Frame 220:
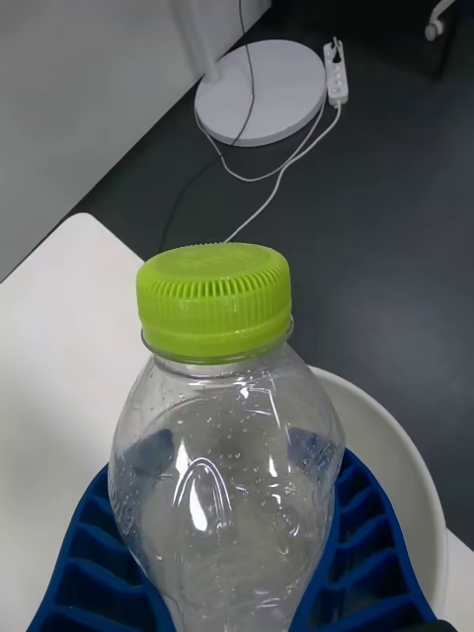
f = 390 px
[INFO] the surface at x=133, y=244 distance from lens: 1.5 metres
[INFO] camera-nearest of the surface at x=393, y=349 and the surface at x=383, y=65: The surface at x=393, y=349
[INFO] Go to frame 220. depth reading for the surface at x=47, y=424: 0.6 metres
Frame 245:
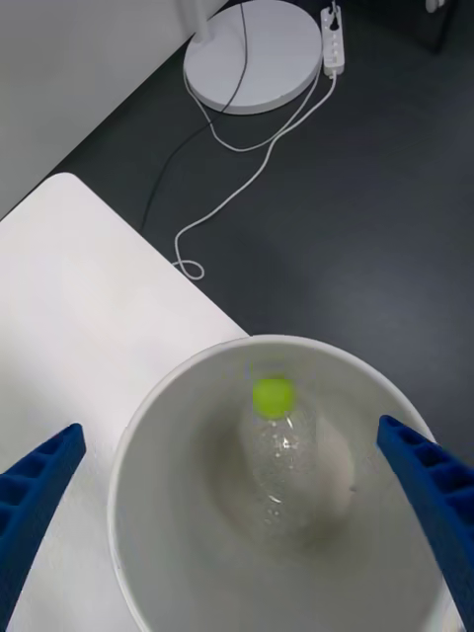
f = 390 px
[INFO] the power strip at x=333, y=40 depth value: 1.5 metres
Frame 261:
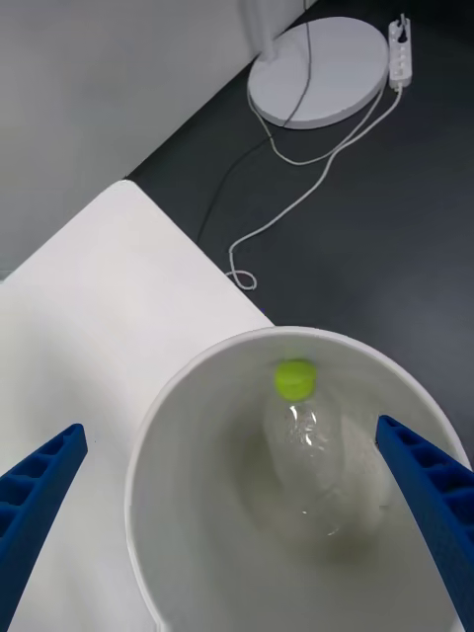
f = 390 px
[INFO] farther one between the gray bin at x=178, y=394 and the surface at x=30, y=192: The surface at x=30, y=192
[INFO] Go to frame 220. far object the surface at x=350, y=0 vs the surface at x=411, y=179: The surface at x=350, y=0
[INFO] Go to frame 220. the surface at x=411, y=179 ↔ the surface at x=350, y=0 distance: 1.1 metres
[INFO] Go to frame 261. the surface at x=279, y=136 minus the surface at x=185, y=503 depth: 1.2 metres
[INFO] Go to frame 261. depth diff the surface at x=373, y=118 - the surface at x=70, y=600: 1.0 metres
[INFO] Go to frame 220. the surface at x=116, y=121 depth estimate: 1.6 metres
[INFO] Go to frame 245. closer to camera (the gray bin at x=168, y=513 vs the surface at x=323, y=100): The gray bin at x=168, y=513
